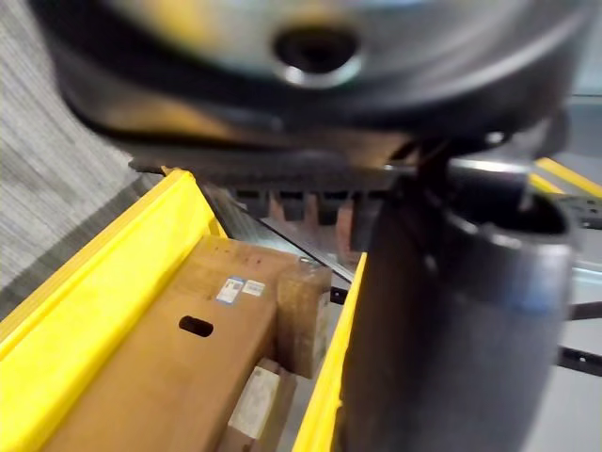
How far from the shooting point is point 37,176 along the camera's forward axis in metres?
0.582

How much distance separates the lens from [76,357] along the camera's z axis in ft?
1.727

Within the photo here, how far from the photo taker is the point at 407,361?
2.49 inches

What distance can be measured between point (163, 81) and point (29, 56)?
2.651 feet

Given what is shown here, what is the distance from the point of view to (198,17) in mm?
36

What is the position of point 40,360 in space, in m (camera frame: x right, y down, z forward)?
(-0.475, 0.199, 0.477)

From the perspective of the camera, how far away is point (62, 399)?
1.671 feet

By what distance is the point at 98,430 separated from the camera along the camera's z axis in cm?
48.2

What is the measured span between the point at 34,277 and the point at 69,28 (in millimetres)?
826

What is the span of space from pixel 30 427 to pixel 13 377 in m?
0.105

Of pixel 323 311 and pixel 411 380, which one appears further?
pixel 323 311

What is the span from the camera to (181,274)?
0.665 meters

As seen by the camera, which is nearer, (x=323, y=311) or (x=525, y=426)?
(x=525, y=426)

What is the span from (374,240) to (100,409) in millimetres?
665

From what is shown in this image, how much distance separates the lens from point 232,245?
68.8 centimetres

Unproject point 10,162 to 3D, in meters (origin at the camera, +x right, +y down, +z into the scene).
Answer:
(-0.602, -0.166, 0.536)

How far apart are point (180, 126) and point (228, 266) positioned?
2.074ft

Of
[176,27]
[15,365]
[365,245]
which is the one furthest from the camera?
[15,365]

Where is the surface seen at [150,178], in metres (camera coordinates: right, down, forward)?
(-0.472, -0.192, 0.802)

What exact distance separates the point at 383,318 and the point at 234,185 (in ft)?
0.158

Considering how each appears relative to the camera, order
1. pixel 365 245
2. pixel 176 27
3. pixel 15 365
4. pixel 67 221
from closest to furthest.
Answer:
pixel 176 27 < pixel 365 245 < pixel 15 365 < pixel 67 221

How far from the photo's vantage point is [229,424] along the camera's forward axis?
0.468 metres

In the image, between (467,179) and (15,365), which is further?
(15,365)
